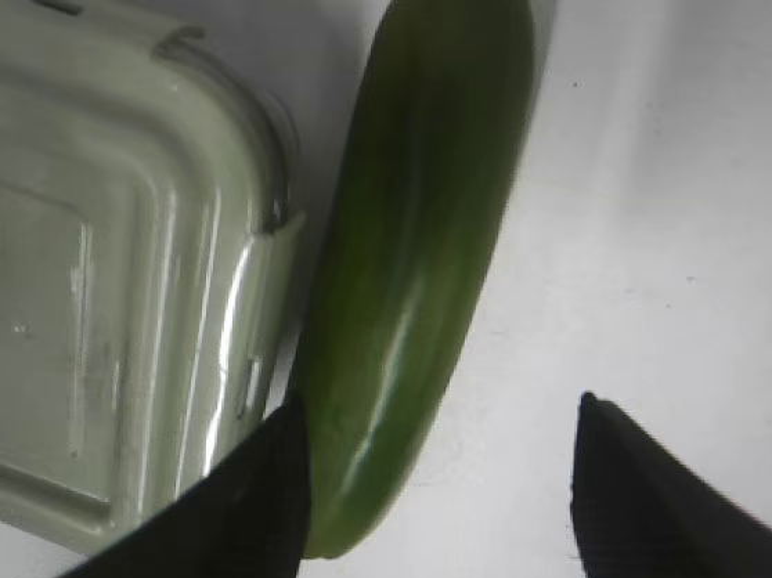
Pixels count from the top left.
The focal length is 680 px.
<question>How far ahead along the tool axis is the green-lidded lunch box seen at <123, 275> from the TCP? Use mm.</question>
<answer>45</answer>
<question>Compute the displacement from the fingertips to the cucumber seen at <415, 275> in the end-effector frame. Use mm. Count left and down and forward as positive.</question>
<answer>+5, -13, +50</answer>
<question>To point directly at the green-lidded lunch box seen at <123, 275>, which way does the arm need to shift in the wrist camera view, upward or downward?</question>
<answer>up</answer>
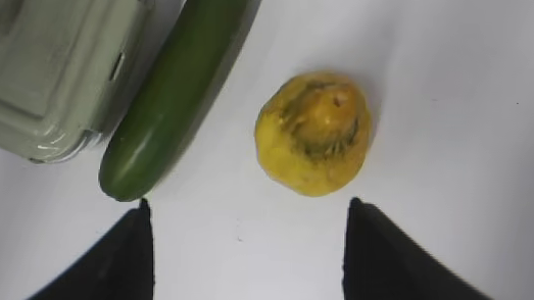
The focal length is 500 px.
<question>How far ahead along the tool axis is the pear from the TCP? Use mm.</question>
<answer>137</answer>
